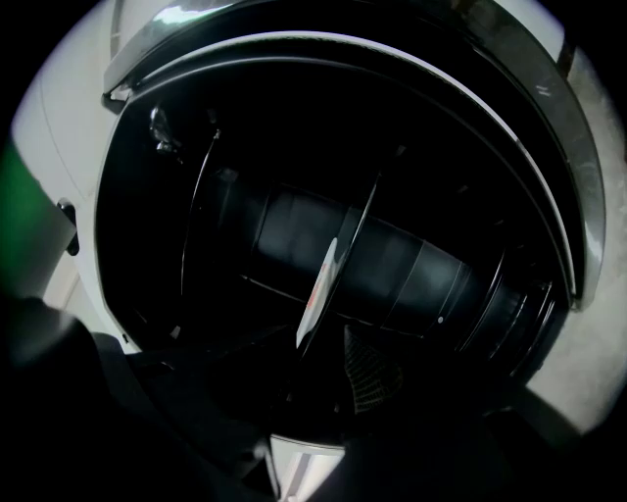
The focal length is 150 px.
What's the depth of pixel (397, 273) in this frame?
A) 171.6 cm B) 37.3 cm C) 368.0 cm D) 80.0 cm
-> B
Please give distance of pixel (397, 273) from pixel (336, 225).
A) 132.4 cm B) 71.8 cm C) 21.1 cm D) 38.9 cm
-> C
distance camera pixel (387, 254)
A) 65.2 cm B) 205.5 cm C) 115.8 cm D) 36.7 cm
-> D
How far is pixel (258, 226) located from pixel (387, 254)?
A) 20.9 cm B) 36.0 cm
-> B
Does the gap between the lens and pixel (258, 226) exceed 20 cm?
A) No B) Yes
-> B
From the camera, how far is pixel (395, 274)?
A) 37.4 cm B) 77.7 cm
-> A
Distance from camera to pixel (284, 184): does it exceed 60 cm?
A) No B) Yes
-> A
